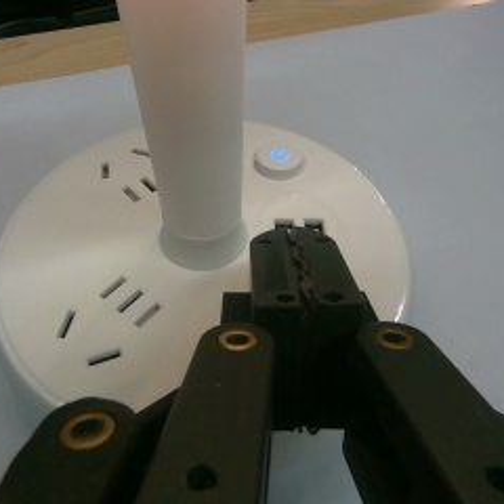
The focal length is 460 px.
Q: Ignore everything else; how wide is the round button @ (278, 156)?
A: 16mm.
